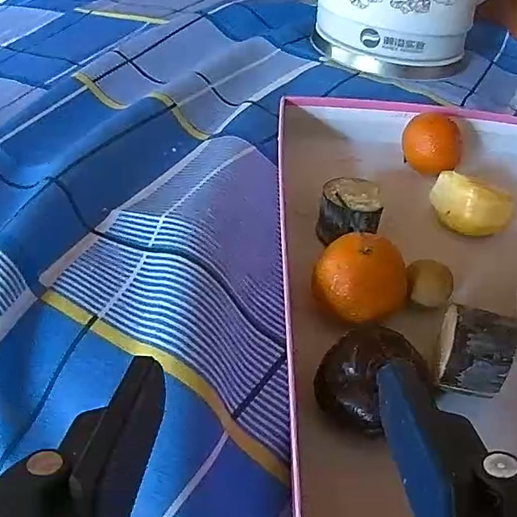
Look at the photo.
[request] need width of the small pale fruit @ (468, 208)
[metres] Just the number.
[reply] 0.030
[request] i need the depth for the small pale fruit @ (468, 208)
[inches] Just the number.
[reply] 9.8
